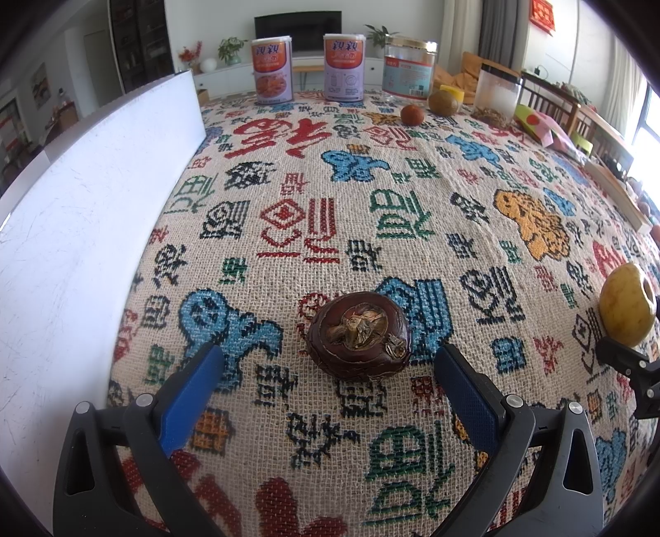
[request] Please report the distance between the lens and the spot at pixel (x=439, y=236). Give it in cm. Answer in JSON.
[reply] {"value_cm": 15.9}
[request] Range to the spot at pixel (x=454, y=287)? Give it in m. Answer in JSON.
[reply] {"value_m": 0.133}
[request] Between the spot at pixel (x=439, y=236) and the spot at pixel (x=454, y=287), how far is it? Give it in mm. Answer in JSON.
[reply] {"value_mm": 42}
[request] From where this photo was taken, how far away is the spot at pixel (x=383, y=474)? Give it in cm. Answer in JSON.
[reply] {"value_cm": 7.9}
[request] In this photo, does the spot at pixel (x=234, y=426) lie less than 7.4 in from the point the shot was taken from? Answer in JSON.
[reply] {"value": true}
